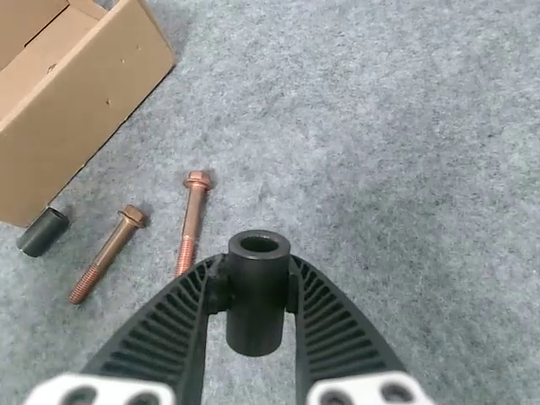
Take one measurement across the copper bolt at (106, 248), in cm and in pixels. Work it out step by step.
True span ≈ 7.2 cm
Endpoints: (70, 294), (139, 209)
Span in the image = sqrt((139 - 70)^2 + (294 - 209)^2) = 109 px
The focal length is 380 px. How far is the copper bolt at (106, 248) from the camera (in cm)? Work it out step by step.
Distance from the camera = focal length * true span / span in the image = 380 * 7.2 / 109 = 25.1 cm
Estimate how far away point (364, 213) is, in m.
0.237
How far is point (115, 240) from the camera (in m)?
0.262
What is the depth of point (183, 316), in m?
0.097
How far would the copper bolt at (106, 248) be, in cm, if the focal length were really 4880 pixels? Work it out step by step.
Distance from the camera = focal length * true span / span in the image = 4880 * 7.2 / 109 = 322.3 cm
